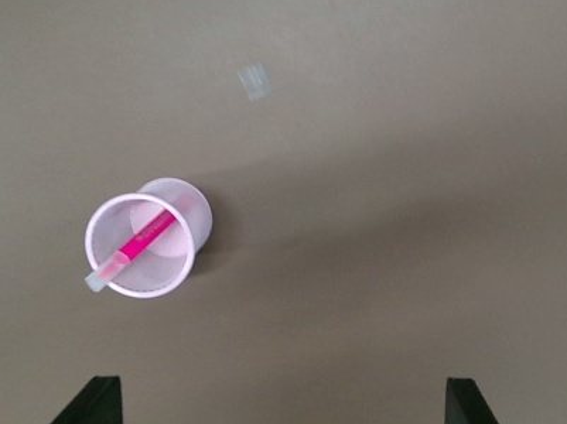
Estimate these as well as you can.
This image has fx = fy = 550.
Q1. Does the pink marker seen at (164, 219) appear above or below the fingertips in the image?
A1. above

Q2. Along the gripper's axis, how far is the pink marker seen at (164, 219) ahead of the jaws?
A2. around 0.34 m

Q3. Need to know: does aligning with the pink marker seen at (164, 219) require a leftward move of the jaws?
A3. yes

